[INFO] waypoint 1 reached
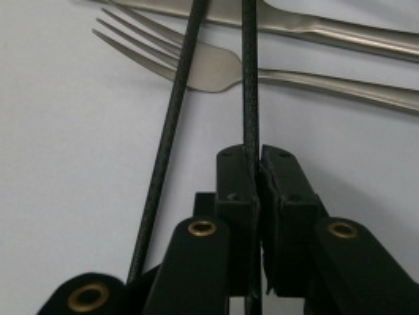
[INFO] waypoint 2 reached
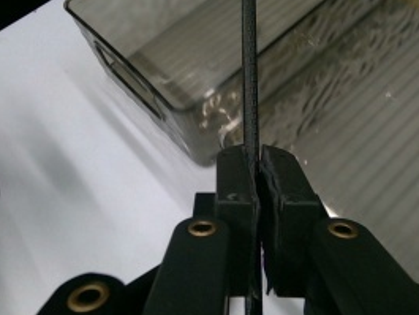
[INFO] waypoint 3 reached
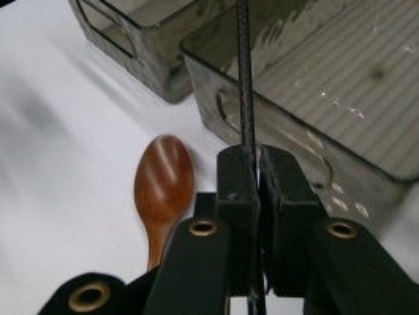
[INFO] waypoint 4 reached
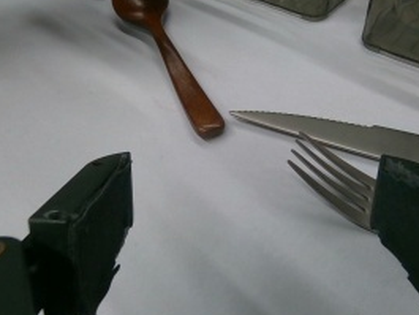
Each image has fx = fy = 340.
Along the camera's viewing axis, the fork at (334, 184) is 150 mm out.
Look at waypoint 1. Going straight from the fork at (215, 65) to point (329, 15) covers 56 mm.
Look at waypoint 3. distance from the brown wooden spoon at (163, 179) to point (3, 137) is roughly 169 mm
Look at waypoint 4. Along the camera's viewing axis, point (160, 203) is 159 mm out.
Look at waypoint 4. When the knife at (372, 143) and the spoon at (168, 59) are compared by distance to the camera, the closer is the knife.
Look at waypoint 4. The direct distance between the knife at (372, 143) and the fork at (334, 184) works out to 30 mm.
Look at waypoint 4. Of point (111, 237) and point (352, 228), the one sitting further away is point (352, 228).
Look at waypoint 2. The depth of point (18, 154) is 304 mm.
